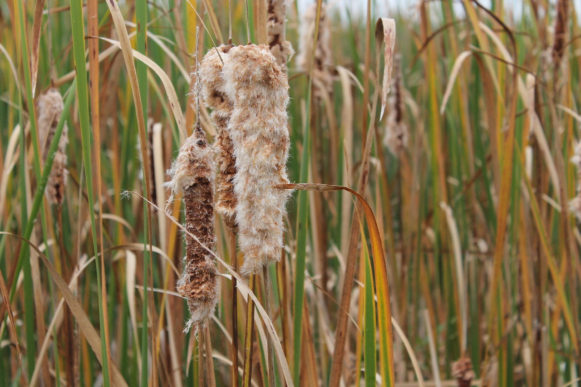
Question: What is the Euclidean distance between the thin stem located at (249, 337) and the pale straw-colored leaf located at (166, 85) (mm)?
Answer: ~215 mm

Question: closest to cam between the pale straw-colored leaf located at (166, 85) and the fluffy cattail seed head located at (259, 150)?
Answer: the fluffy cattail seed head

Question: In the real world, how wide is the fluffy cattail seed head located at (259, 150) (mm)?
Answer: ~37 mm

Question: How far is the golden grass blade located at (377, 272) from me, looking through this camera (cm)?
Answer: ~53.6 cm

